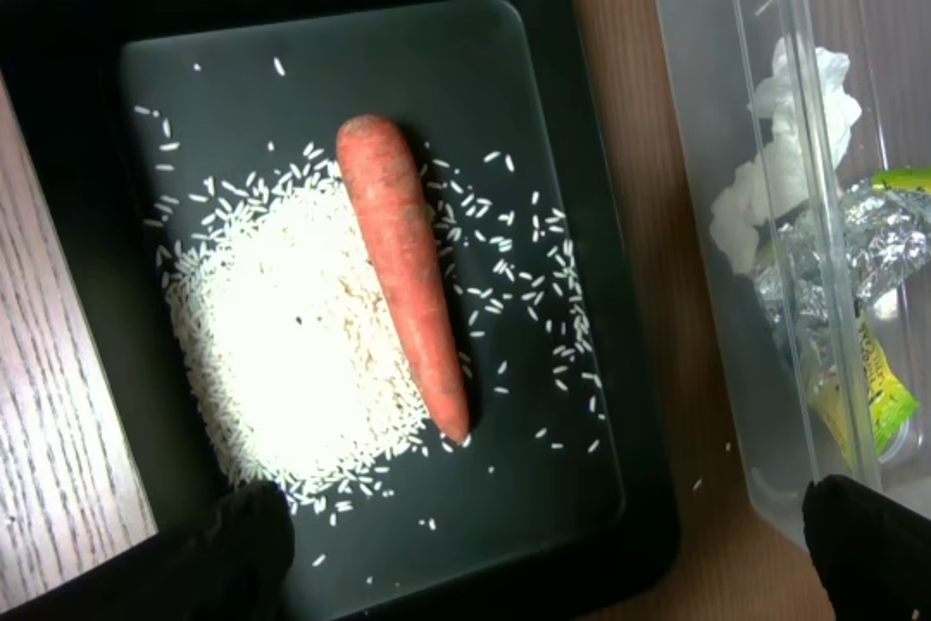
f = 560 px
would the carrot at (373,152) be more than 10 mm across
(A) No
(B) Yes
(B)
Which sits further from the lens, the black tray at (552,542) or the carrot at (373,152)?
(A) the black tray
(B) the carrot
(A)
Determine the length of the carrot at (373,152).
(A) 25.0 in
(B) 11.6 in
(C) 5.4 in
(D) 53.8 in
(C)
